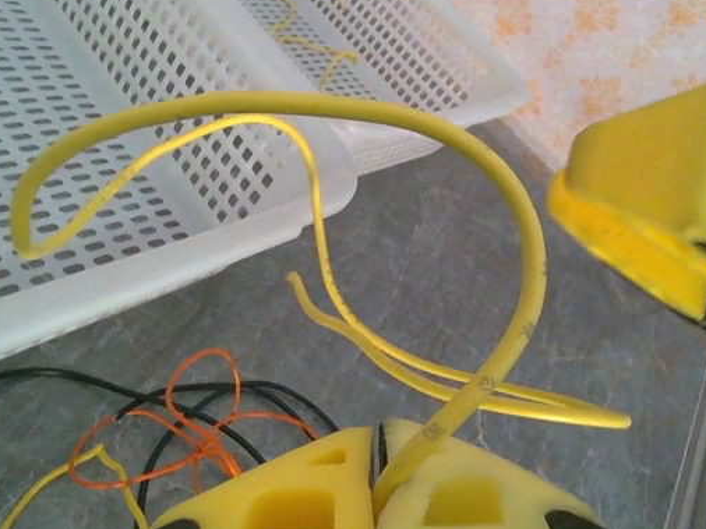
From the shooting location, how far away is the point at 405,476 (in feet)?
0.235

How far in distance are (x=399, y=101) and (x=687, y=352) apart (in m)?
0.393

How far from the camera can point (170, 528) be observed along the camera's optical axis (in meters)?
0.063

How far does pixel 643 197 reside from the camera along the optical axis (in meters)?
0.111

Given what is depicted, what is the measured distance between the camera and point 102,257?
30.4cm

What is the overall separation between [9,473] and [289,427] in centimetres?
12.8

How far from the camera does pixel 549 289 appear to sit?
498mm

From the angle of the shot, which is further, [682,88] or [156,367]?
[682,88]

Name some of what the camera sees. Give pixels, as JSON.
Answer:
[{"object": "orange-red cable", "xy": [194, 418]}, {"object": "yellow cable", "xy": [359, 116]}]

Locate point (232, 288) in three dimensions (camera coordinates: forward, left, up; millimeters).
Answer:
(340, 73, -14)

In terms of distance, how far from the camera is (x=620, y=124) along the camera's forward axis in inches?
4.69

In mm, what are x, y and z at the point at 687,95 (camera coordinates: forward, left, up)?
(108, -69, 35)

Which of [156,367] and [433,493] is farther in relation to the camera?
[156,367]

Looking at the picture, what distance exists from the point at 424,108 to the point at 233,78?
0.260 metres

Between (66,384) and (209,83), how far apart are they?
18.3cm

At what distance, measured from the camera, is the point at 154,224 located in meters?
0.332

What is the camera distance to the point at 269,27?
0.526 meters

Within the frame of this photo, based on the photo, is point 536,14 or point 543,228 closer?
point 543,228
